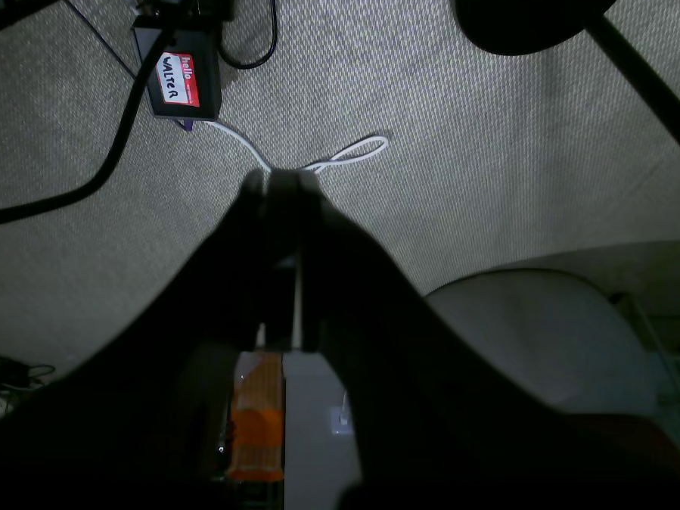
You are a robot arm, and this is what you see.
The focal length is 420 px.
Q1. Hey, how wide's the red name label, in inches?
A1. 1.9 inches

